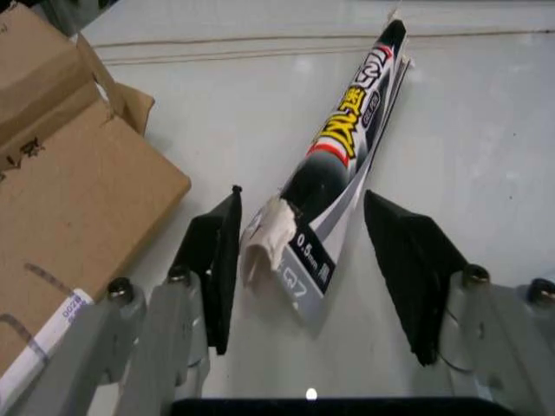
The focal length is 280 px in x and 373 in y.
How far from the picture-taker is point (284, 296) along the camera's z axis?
0.130 meters

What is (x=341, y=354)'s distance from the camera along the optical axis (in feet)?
0.376

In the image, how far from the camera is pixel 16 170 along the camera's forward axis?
125mm

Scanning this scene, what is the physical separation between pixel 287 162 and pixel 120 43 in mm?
241

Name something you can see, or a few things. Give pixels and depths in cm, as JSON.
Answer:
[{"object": "crumpled brown paper bag", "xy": [70, 174], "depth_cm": 13.2}]

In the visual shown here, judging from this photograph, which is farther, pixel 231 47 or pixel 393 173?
pixel 231 47

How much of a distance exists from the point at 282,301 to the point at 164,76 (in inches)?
8.00

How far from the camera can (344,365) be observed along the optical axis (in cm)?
11.2

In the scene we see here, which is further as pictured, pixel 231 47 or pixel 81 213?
pixel 231 47

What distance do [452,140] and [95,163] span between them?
8.26 inches

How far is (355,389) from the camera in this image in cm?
10.7

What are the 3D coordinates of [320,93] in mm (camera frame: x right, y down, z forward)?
(35, -69, 222)

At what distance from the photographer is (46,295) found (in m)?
0.109

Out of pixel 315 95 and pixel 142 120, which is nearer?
pixel 142 120

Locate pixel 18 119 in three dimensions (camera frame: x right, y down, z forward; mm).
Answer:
(-119, -31, 127)

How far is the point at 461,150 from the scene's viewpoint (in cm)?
17.6

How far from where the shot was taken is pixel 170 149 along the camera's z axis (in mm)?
194

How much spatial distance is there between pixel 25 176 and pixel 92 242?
3.9cm
